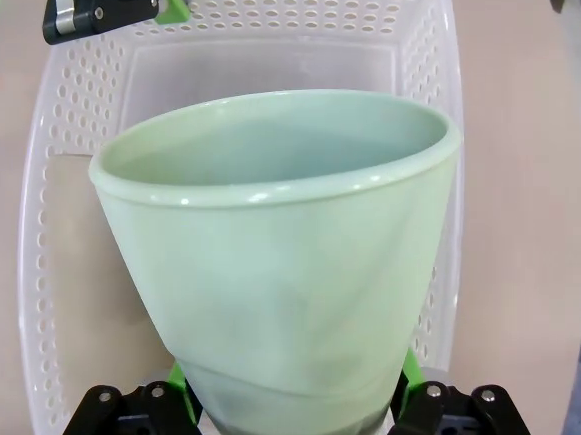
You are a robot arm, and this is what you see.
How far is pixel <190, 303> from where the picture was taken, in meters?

I'd estimate 0.067 meters.

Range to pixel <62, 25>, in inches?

It's 4.1 inches away.

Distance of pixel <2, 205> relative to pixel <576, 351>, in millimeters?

Best guess: 471 millimeters.

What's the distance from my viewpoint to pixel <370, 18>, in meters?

The depth is 0.195 meters.

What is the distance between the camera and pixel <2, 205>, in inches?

Somewhere near 9.3 inches.

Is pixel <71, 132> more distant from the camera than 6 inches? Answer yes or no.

yes

